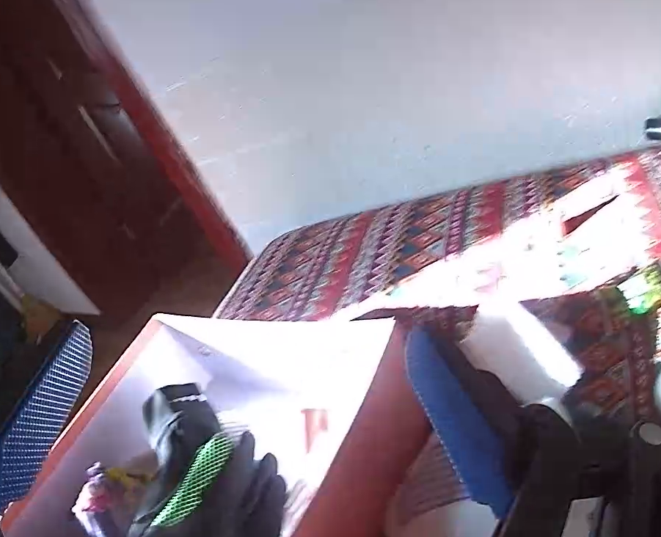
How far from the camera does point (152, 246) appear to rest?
1.734 m

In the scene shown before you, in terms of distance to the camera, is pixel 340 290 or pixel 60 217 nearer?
pixel 340 290

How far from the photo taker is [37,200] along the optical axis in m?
1.312

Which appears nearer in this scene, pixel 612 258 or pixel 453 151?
pixel 612 258

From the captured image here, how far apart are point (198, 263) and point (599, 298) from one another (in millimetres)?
1746

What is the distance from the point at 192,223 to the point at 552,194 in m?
1.635

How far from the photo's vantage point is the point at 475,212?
597mm

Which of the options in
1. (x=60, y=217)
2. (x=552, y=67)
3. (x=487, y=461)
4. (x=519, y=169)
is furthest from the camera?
(x=60, y=217)

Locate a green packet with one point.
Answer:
(648, 286)

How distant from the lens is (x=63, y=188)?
4.592 ft

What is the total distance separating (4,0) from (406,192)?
1587 mm

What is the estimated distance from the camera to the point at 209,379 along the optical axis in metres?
0.499

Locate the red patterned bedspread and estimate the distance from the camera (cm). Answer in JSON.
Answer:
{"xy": [395, 246], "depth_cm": 62.8}

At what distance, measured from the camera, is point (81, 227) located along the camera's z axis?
57.72 inches

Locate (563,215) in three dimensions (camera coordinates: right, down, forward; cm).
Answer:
(28.7, -5.2, 49.8)

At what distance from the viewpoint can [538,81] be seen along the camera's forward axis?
0.548 meters

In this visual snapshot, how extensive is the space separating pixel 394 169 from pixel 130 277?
1280 millimetres

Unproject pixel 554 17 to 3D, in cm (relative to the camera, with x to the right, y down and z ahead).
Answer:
(31.5, -30.6, 47.7)

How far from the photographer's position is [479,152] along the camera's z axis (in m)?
0.660
